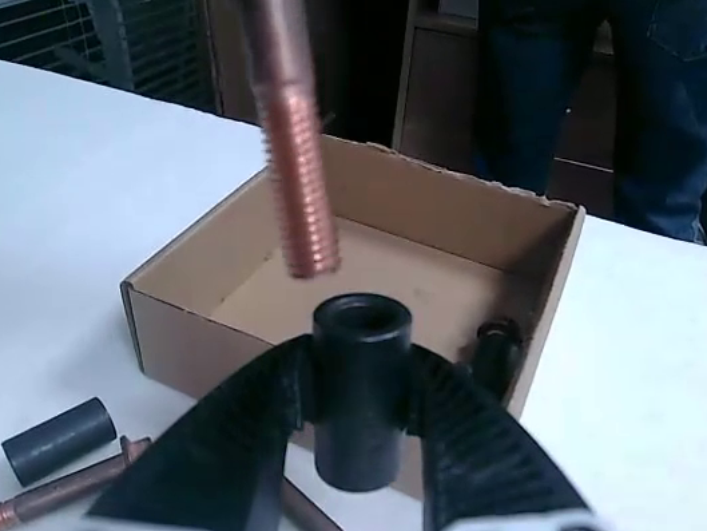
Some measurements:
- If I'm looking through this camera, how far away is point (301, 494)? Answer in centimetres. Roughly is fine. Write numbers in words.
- Twenty-two centimetres.
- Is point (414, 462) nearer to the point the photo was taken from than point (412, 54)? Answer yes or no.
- Yes.
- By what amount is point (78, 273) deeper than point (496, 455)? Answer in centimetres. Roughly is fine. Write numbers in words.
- Twenty-three centimetres.
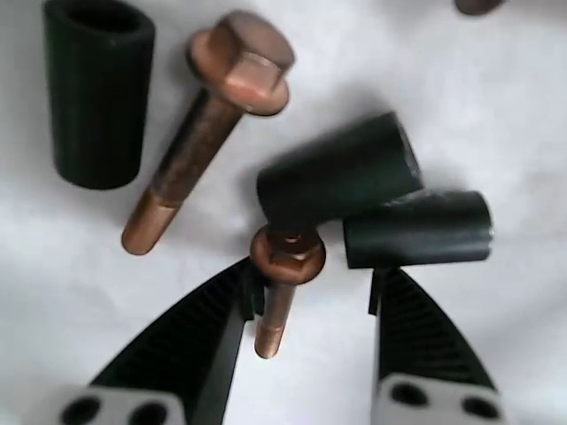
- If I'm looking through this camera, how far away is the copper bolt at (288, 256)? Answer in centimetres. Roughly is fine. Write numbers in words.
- Eleven centimetres.
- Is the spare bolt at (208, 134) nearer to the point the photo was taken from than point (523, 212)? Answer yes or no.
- Yes.
